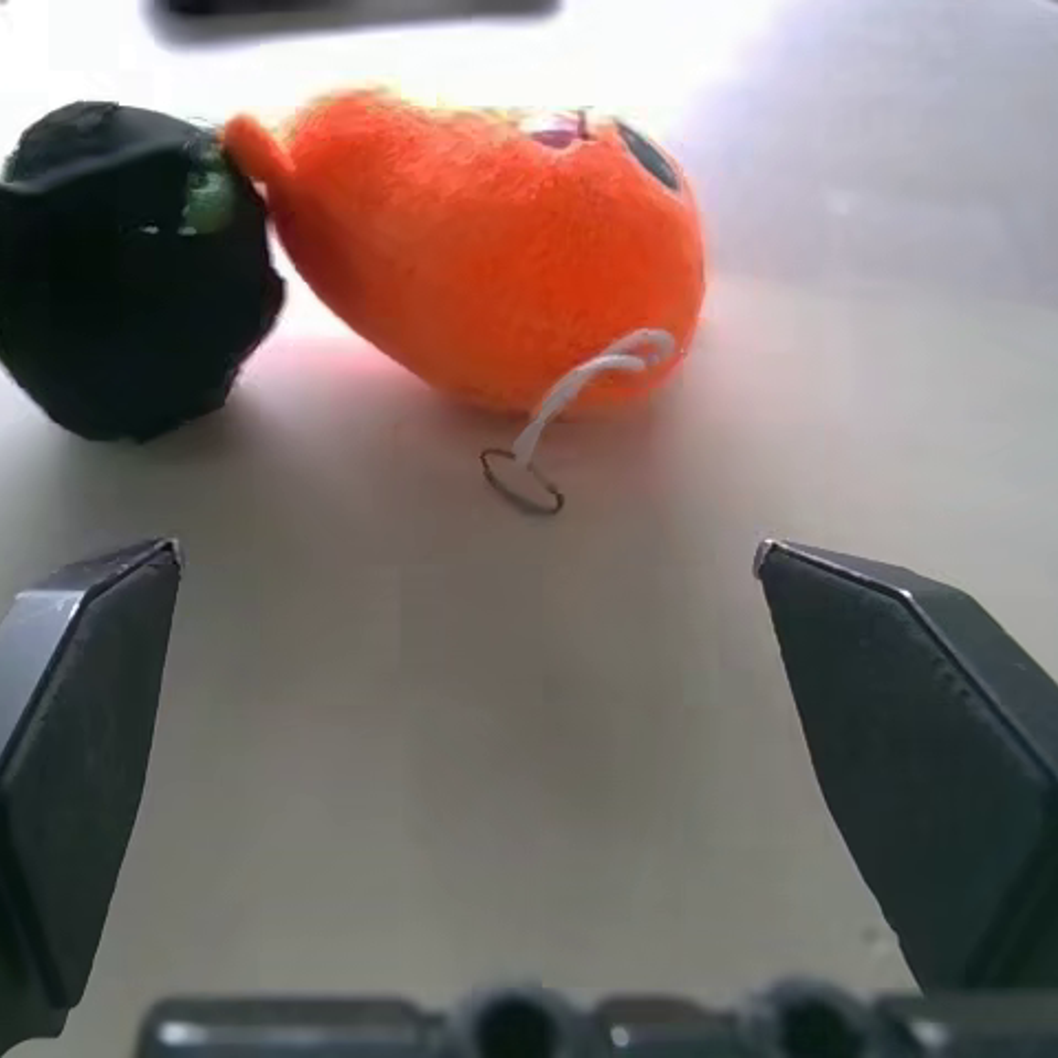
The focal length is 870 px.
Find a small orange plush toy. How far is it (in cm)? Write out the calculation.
Position in the image: (479, 245)
Edges: (446, 393), (474, 110)
Size in pixels = sqrt((474 - 446)^2 + (393 - 110)^2) = 284 px
Actual size ≈ 5.3 cm
Distance = focal length * actual size / size in pixels = 870 * 5.3 / 284 = 16.2 cm
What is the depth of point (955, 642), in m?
0.073
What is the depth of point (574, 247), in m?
0.154
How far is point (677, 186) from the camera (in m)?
0.162
